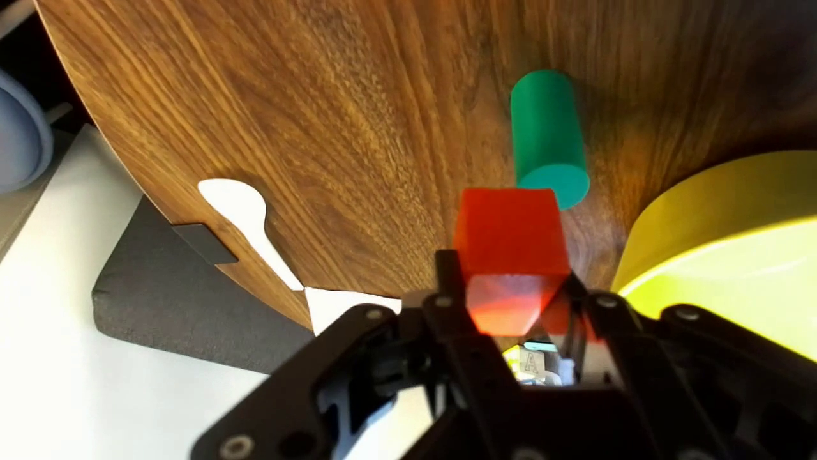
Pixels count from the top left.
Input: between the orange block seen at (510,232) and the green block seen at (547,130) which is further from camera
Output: green block
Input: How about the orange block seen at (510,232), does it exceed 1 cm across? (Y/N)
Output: Y.
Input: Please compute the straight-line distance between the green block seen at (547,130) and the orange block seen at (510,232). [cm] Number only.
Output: 6.9
